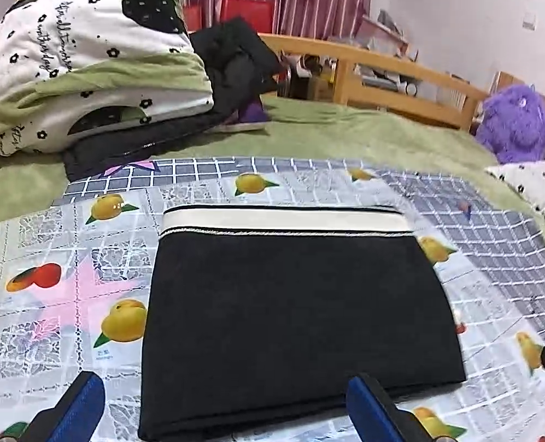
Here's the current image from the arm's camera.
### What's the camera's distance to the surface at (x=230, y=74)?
81.5 centimetres

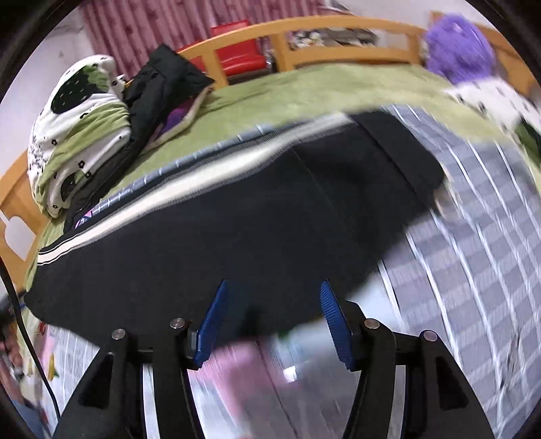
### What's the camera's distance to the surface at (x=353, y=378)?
11.6 centimetres

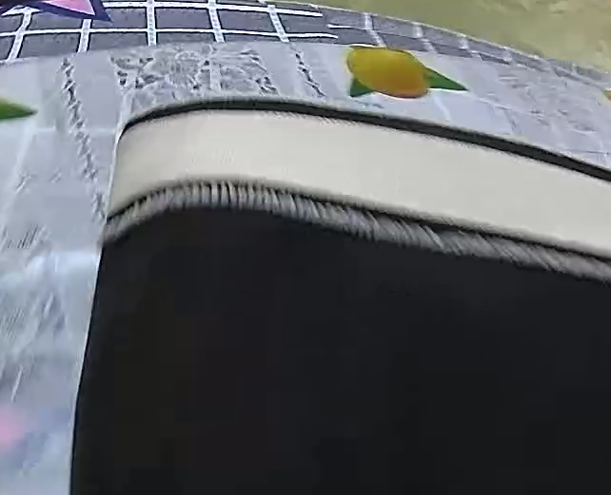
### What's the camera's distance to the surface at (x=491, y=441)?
12.6 centimetres

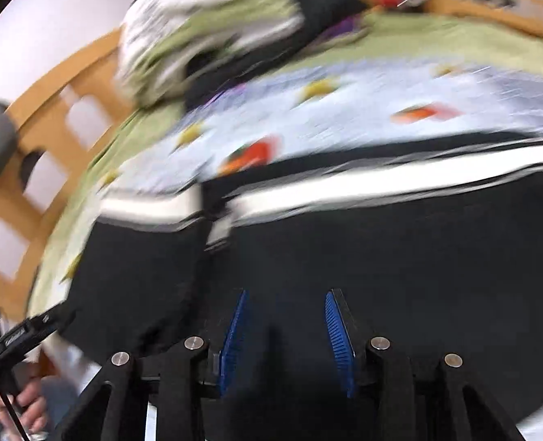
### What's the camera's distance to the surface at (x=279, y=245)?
21.2 centimetres

